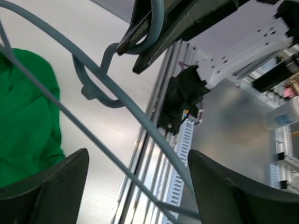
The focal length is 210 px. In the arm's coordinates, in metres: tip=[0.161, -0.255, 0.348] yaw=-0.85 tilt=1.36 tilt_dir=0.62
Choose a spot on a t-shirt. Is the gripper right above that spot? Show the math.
T-shirt: at (9, 120)
Spot straight below the gripper: (72, 203)
Error right in the picture ≈ -0.147 m
Error up in the picture ≈ 0.140 m
Picture right, in the arm's axes = (cos(yaw), sin(yaw)) = (cos(-0.85), sin(-0.85)) = (0.660, -0.751)
Picture up, in the arm's axes = (-sin(yaw), cos(yaw)) = (0.751, 0.660)
Move = error right × picture right + error up × picture up = -0.147 × (0.660, -0.751) + 0.140 × (0.751, 0.660) = (0.008, 0.203) m
New position = tip + move = (0.161, -0.255) + (0.008, 0.203) = (0.169, -0.052) m
Length of the move = √(0.008² + 0.203²) = 0.203 m
Lined up (within 0.02 m)? 0.203 ≥ 0.02, so no
